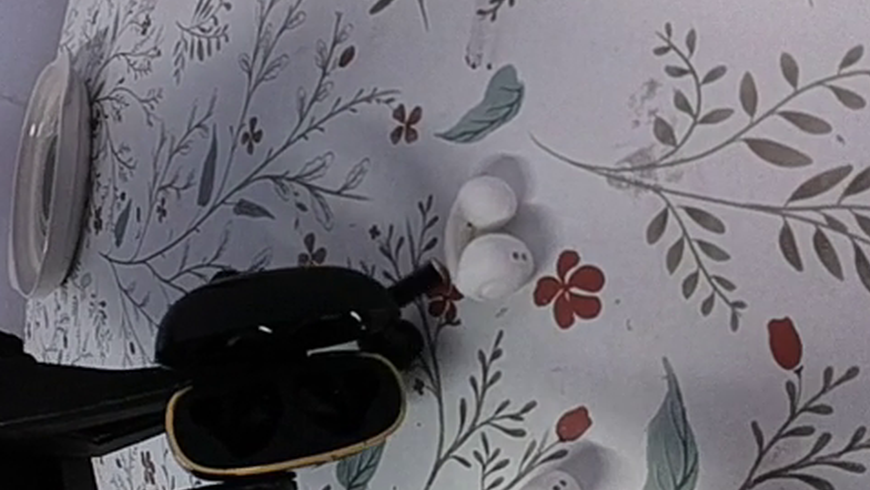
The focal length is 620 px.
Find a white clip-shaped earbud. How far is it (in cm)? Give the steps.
Position in the image: (494, 266)
Opposite edges: (469, 181), (500, 299)
Span in the image = sqrt((500 - 469)**2 + (299 - 181)**2) = 122 px
Actual span ~ 2.8 cm
Distance from the camera = focal length * actual span / span in the image = 620 * 2.8 / 122 = 14.2 cm
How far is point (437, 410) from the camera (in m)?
0.157
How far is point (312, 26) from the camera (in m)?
0.202
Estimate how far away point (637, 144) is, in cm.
12.0
